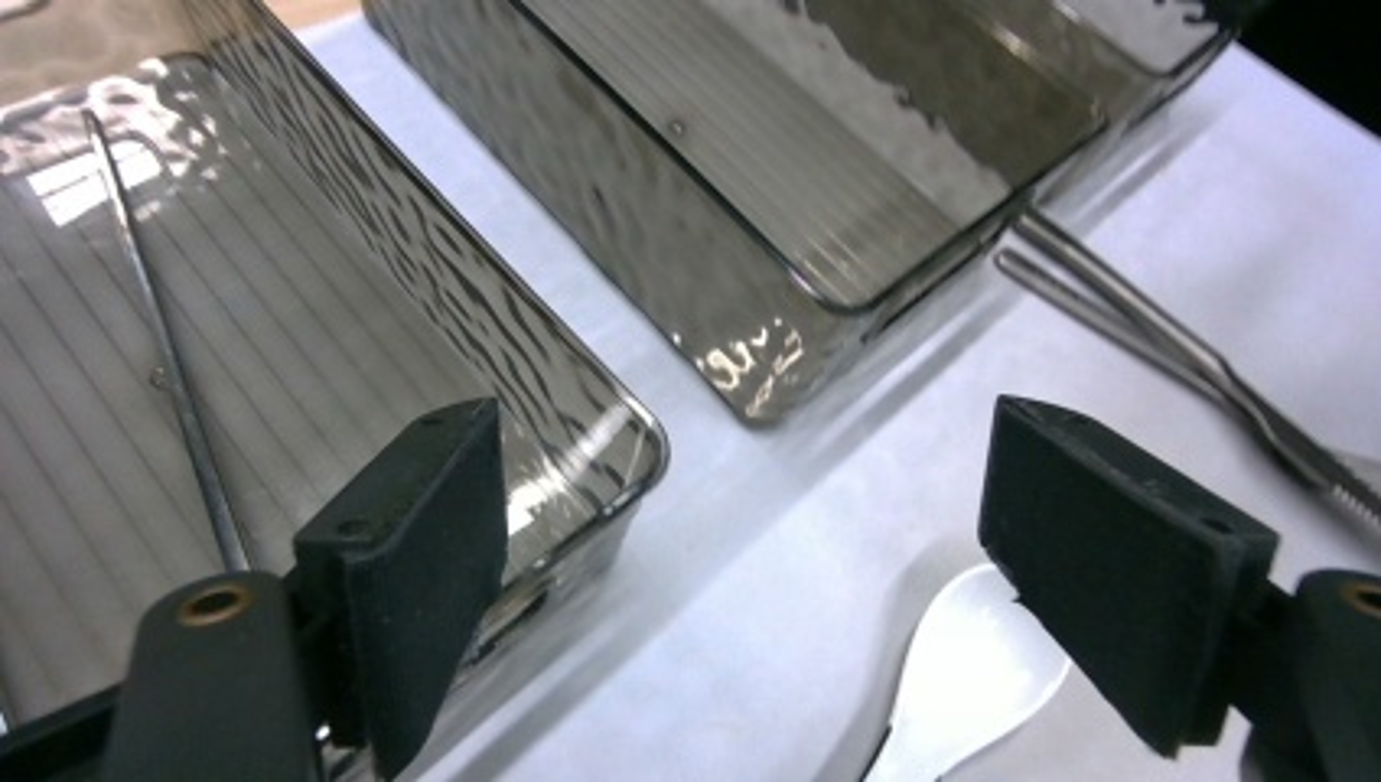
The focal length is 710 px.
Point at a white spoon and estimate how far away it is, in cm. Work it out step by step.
Position in the image: (985, 669)
Endpoints: (910, 651), (997, 739)
Size in the image = √((997 - 910)² + (739 - 651)²) = 124 px
True size ≈ 3.7 cm
Distance = focal length × true size / size in the image = 710 × 3.7 / 124 = 21.2 cm
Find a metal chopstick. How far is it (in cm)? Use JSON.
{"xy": [1128, 320], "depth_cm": 30.5}
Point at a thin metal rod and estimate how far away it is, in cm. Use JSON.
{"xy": [226, 529], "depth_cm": 19.5}
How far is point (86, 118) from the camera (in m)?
0.250
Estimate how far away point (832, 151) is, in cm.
31.9
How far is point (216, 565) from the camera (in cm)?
19.1
